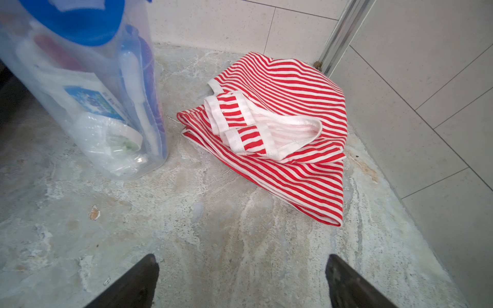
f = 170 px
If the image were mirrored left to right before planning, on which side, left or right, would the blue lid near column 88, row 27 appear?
right
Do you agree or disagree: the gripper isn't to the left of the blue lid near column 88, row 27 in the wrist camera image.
agree
